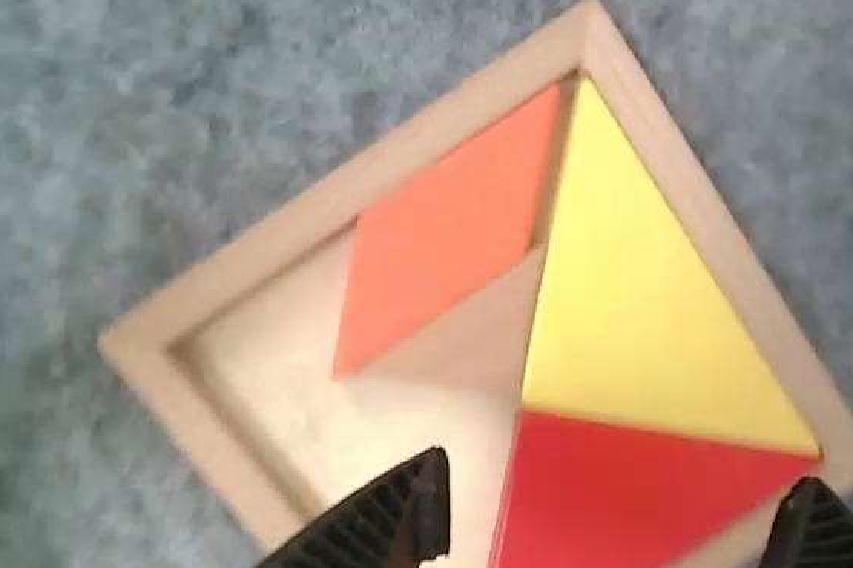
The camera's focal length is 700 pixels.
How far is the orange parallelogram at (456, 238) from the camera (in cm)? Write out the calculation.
Physical size ≈ 2.7 cm
Edges: (412, 174), (486, 283)
Size in the image = √((486 − 412)² + (283 − 174)²) = 132 px
Depth = focal length × physical size ÷ size in the image = 700 × 2.7 ÷ 132 = 14.3 cm
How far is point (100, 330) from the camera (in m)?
0.150
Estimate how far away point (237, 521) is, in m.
0.158
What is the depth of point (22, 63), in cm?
14.3
